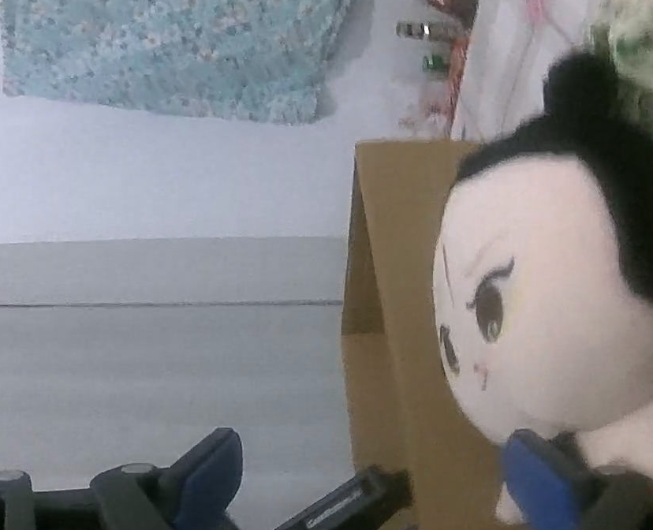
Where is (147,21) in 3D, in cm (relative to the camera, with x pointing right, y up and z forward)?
(-55.2, 75.1, 165.7)

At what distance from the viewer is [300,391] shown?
5.335ft

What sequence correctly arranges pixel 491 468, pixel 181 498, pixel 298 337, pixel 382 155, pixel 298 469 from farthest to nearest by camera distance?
pixel 298 337, pixel 298 469, pixel 382 155, pixel 491 468, pixel 181 498

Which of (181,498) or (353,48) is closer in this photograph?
(181,498)

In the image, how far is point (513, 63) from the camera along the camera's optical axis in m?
0.421

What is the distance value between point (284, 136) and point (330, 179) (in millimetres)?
241

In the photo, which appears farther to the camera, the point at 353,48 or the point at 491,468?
the point at 353,48

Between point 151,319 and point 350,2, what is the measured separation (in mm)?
1125

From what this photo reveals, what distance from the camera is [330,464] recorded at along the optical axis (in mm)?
1474

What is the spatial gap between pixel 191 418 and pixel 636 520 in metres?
1.605

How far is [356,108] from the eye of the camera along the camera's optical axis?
1940mm

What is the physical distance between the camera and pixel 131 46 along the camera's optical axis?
1.722m

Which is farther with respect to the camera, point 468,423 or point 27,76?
point 27,76

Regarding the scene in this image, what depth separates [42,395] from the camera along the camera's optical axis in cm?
159.5

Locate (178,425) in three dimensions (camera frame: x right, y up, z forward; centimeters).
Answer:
(-41.2, -43.5, 155.9)

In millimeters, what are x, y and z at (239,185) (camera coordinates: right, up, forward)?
(-258, 236, 1732)

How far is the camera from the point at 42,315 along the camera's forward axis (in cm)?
175.5

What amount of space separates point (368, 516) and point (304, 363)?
138.3 centimetres

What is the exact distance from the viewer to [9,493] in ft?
0.283

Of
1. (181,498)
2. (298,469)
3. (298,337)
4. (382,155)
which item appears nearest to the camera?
(181,498)

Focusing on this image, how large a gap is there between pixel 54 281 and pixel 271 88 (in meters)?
0.925

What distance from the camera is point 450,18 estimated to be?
1.657 m

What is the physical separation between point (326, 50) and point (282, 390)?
103.4 centimetres
